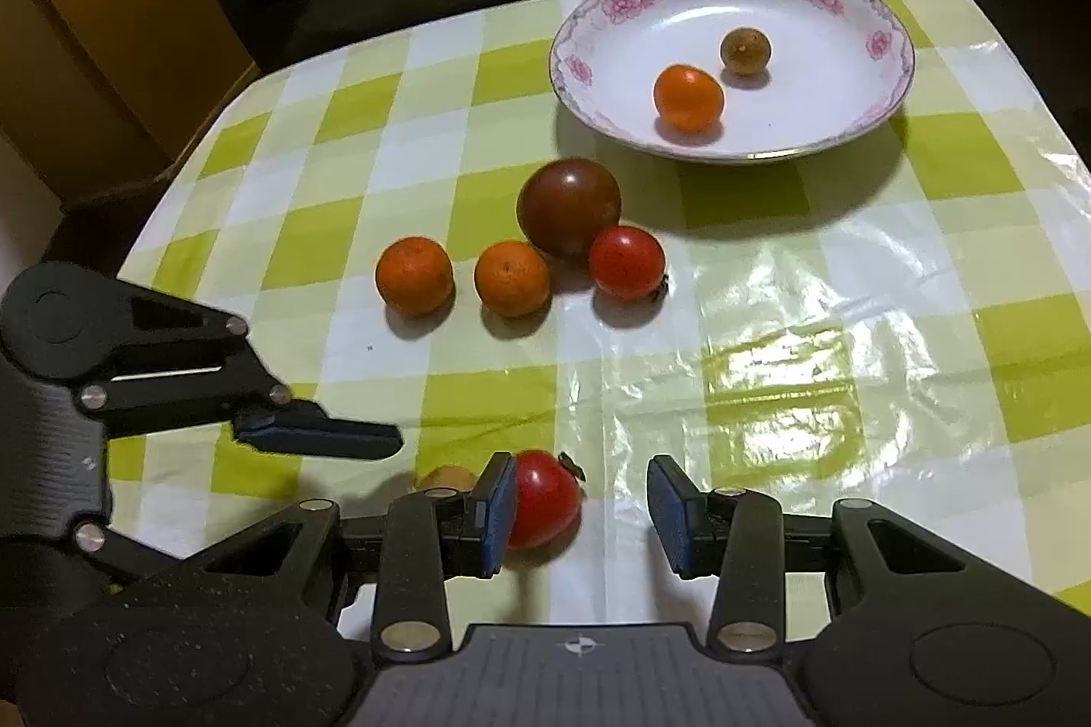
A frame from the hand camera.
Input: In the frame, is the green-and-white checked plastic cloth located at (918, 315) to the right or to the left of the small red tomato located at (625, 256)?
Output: right
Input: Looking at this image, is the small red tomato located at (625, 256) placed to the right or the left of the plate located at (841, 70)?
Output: left
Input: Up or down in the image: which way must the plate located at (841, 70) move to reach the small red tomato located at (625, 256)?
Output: down
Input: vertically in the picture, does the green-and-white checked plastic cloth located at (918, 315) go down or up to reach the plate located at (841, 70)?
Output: up
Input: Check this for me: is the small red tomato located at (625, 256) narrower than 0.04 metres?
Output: yes
